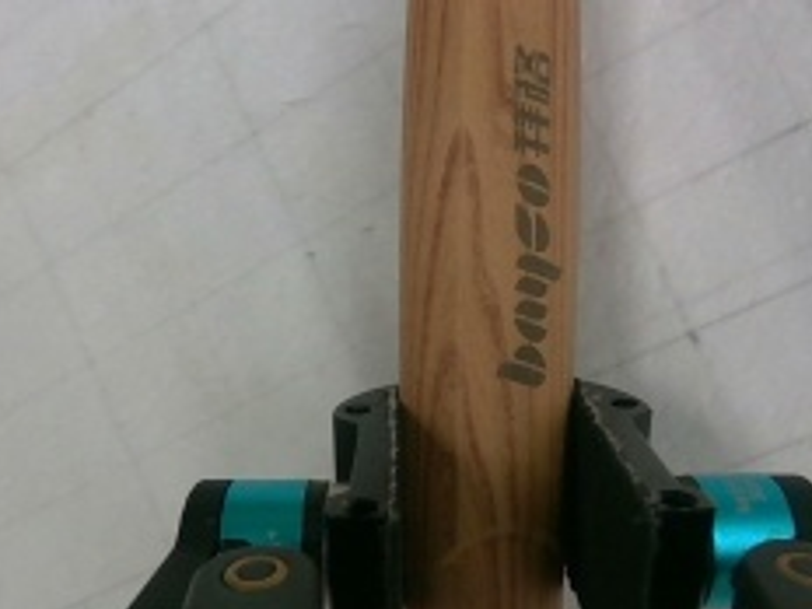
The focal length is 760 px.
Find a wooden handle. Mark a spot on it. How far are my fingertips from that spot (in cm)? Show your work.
Where the fingertips would meet: pixel (467, 463), depth ≈ 11.2 cm
Wooden handle: pixel (491, 47), depth ≈ 7.8 cm
Forward = object depth − fingertip depth = 7.8 − 11.2 = -3.4 cm
Right of the fingertips ≈ 0.0 cm
Down from the fingertips ≈ -4.5 cm
Distance = √(forward² + right² + down²) = √((-3.4)² + 0.0² + (-4.5)²) = 5.6 cm
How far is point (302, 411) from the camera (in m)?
0.124
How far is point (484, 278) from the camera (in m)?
0.080
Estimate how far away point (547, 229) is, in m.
0.080
